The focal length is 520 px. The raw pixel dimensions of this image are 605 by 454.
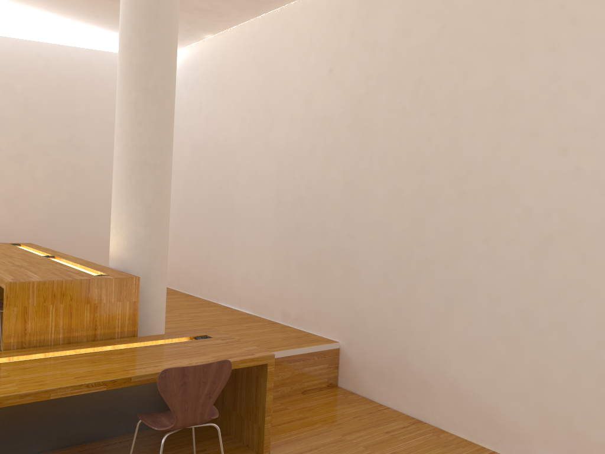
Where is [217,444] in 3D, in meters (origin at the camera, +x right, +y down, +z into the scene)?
(-0.52, 1.33, 3.21)

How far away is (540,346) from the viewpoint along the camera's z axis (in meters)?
3.11

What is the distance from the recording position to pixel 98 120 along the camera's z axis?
6695mm

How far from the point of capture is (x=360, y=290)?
429 cm

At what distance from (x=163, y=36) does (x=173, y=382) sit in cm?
256

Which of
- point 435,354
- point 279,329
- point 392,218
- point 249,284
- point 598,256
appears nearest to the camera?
point 598,256

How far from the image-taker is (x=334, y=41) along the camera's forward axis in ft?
15.2

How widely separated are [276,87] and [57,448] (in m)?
3.70

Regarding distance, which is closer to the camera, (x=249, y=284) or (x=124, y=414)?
(x=124, y=414)

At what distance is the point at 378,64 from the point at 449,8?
0.71 metres

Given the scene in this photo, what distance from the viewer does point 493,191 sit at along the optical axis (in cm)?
338

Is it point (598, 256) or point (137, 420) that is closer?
point (598, 256)

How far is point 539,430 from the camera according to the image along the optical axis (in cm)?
310

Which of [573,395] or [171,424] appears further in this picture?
[573,395]

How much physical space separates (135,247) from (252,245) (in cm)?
190

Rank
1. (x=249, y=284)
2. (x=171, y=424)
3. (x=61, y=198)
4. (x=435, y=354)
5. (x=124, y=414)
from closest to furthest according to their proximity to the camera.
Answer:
1. (x=171, y=424)
2. (x=124, y=414)
3. (x=435, y=354)
4. (x=249, y=284)
5. (x=61, y=198)

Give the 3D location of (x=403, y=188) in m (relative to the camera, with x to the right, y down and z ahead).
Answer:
(0.77, -0.29, 3.97)

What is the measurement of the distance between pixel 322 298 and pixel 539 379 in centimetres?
199

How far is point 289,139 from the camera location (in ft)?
16.8

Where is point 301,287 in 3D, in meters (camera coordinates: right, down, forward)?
(-0.01, 0.57, 4.90)

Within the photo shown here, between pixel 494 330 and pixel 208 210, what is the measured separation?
12.8 feet

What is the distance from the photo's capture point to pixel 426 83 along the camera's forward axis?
3822 mm

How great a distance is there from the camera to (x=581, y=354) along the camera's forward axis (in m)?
2.93
